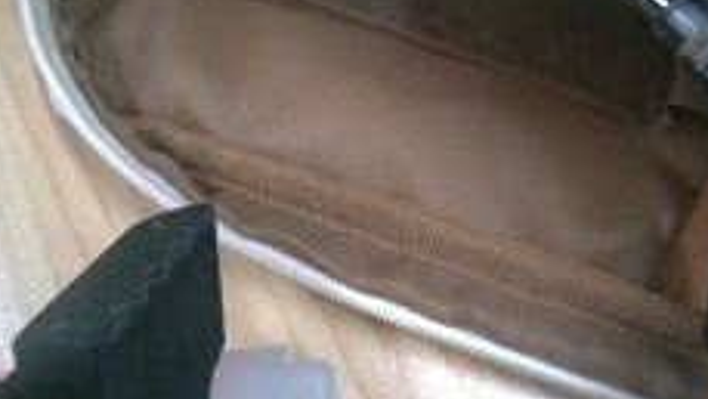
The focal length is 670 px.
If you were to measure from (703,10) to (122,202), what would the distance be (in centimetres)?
11.1

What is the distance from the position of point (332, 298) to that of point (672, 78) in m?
0.074

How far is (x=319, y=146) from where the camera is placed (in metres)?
0.123

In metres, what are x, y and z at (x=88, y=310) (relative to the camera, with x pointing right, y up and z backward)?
(-0.025, -0.011, -0.067)

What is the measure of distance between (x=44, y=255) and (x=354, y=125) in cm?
6.0

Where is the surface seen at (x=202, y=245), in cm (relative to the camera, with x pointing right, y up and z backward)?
(-1.8, -0.6, -8.5)

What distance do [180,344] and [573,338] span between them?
0.210 ft

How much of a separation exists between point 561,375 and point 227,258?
2.38 inches

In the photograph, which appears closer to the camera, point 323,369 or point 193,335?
point 193,335

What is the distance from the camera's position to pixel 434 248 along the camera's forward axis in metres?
0.114

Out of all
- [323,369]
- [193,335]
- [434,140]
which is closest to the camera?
[193,335]

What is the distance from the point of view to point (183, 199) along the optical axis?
4.49 inches

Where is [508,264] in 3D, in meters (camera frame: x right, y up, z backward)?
(0.026, -0.011, -0.112)

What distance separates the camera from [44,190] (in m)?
0.129

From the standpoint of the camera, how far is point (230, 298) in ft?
0.386

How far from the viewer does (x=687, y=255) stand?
0.344 ft

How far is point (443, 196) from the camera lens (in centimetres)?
11.7

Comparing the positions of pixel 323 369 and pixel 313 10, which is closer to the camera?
pixel 323 369

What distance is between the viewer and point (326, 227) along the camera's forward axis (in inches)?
4.61

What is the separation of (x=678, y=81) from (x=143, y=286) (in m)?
0.098

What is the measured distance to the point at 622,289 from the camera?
0.106m

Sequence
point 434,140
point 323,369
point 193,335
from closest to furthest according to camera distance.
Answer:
point 193,335, point 323,369, point 434,140

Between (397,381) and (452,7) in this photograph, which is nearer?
(397,381)
